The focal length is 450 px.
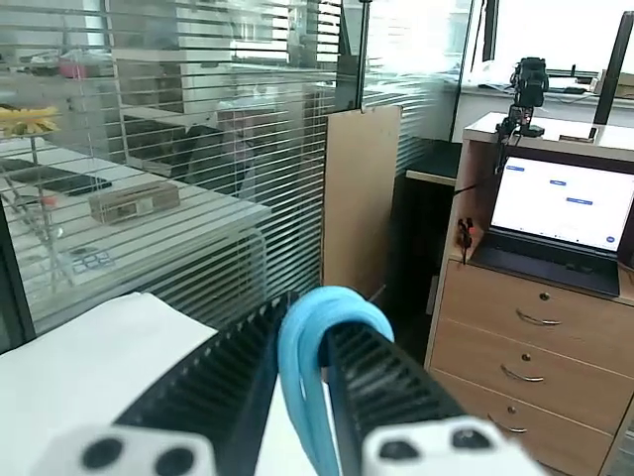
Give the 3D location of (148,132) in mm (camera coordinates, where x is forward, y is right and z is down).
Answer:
(777, -309, -184)

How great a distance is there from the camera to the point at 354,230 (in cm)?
143.6

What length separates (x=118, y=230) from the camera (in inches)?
30.76

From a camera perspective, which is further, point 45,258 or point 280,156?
point 280,156

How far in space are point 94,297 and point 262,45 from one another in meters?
0.602

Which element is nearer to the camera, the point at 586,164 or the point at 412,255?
the point at 586,164

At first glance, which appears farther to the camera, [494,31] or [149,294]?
[494,31]

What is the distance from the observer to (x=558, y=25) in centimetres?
201.5

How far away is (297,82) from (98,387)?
789 millimetres

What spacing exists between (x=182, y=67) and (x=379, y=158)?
0.814 meters

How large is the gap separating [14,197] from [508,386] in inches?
51.17

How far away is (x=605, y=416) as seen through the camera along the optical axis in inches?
48.42

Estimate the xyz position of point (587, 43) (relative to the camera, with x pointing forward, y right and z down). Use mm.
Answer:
(1997, 1169, -872)

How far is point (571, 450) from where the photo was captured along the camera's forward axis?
4.311 feet

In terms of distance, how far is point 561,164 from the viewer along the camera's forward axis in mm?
1251

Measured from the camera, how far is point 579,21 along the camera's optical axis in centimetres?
197.7

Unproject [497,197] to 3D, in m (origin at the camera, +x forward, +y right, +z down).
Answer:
(1.351, 0.517, -0.122)

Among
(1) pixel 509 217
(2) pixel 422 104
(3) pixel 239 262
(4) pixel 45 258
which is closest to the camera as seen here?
(4) pixel 45 258

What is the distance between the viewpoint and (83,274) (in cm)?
74.6

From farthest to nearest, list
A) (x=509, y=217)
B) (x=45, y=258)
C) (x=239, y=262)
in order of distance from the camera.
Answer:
(x=509, y=217)
(x=239, y=262)
(x=45, y=258)

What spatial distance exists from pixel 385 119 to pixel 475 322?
69.5 cm

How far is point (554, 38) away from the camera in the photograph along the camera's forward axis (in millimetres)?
2040

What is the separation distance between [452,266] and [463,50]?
1210 mm
